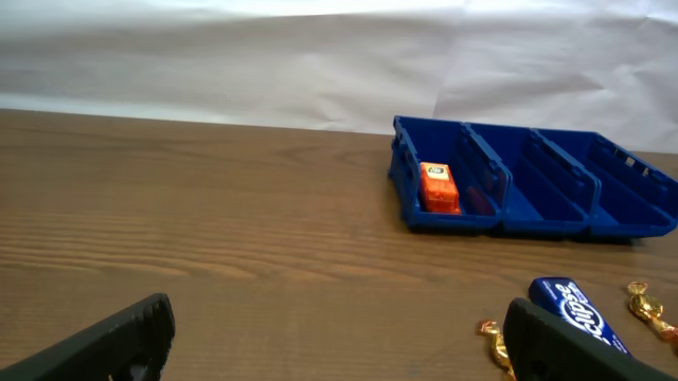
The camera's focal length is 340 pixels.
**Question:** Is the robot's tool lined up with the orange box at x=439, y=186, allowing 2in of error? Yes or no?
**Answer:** No.

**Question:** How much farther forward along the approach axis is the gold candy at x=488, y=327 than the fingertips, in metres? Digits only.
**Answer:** 0.143

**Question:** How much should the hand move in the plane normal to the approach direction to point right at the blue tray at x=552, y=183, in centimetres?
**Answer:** 25.5 to the right; 10.8 down

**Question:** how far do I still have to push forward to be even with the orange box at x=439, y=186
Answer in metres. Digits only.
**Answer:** 0.293

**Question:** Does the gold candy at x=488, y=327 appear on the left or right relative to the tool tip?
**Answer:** right

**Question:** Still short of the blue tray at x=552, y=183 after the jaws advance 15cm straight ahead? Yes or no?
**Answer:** Yes.

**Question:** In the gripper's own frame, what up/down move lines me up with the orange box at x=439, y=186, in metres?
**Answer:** 0.098 down

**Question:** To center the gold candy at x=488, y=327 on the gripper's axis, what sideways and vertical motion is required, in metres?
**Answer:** 0.123 to the right; 0.156 down

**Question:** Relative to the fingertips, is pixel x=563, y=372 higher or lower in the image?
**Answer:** Lower.

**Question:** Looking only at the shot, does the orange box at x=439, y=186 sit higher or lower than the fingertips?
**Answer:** Higher.

